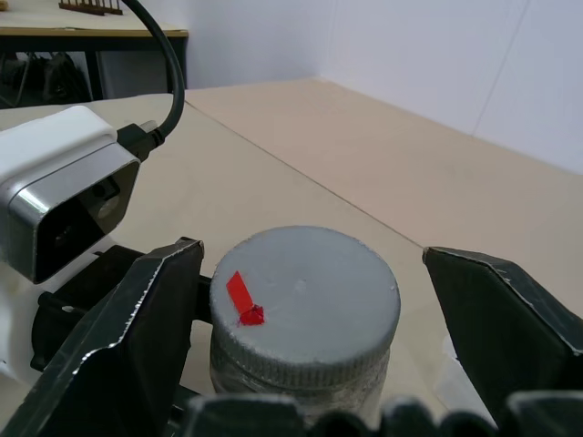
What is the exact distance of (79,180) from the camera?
0.102 metres

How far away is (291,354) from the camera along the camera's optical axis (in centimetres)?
7.6

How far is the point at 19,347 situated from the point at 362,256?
0.119m

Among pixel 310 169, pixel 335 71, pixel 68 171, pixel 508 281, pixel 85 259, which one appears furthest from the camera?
pixel 335 71

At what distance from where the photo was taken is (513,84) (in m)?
0.584

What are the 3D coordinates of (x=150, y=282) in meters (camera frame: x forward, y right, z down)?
(0.069, -0.026, 0.012)

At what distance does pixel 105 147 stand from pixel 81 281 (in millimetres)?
54

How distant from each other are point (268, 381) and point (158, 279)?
0.032 meters

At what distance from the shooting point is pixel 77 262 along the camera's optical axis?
136 mm

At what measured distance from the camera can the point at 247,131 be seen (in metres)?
0.552

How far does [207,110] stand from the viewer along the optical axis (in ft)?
2.022

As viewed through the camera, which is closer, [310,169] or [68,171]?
[68,171]

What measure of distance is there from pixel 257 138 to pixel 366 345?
478 mm

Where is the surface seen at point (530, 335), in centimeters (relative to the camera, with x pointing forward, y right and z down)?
(6.3, 4.3, 2.1)

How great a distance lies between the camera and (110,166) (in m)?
0.111

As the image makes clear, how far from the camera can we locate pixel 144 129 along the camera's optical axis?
14.3cm

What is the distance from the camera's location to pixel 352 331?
8.2 centimetres

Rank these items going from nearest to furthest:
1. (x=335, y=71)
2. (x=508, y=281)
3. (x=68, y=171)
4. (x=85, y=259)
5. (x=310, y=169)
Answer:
(x=508, y=281) → (x=68, y=171) → (x=85, y=259) → (x=310, y=169) → (x=335, y=71)

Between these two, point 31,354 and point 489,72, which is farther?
point 489,72

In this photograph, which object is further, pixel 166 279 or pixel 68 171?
pixel 68 171

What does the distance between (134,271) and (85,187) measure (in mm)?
45

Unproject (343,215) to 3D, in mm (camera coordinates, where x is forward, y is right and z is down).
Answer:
(380, 60, -3)
